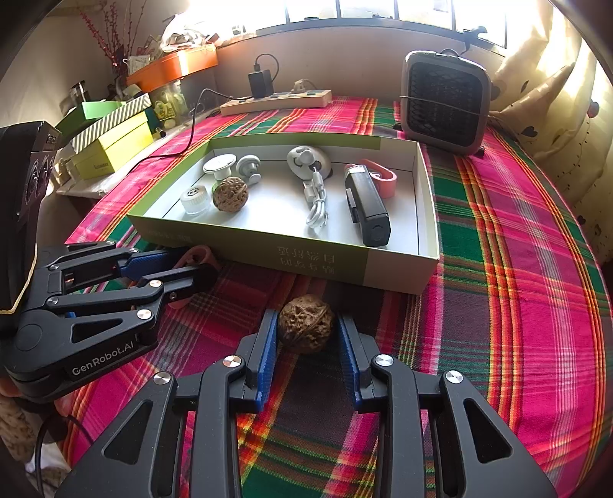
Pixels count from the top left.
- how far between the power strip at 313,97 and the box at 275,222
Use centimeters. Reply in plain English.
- Around 35.5 cm, point to point.
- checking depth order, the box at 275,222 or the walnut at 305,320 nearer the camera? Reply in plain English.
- The walnut sits closer.
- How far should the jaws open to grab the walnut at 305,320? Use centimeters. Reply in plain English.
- Just about 2.6 cm.
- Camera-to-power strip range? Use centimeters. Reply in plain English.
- The power strip sits about 38.9 cm away.
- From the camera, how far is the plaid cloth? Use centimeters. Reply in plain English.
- About 12.1 cm from the camera.
